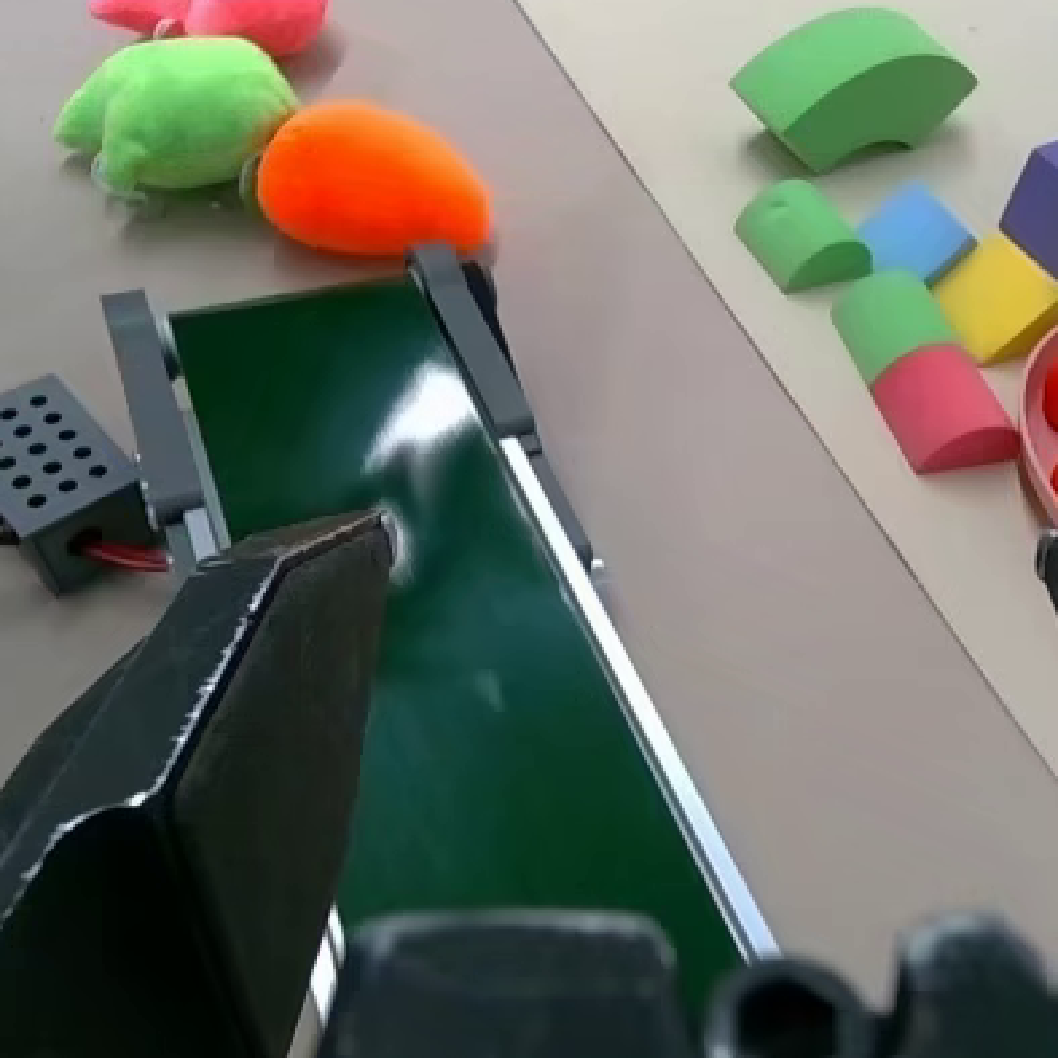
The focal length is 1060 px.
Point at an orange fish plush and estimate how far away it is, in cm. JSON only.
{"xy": [353, 181], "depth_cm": 43.3}
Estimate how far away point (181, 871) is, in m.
0.06
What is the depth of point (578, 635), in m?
0.29
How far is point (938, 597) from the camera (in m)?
0.39
